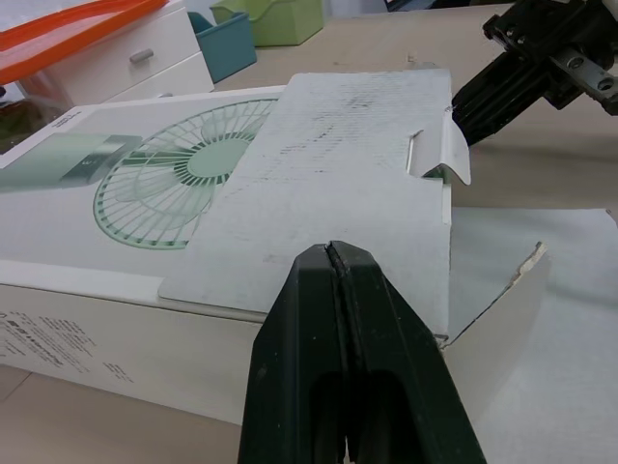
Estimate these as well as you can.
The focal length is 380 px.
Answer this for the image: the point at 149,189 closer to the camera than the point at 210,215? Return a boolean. false
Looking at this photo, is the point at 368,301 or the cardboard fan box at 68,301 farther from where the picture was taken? the cardboard fan box at 68,301
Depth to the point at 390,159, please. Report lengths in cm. 13.6 centimetres
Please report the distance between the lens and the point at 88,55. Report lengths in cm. 36.2 centimetres
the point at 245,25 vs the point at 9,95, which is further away the point at 245,25
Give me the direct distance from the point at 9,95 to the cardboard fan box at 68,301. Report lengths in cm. 40.2 centimetres
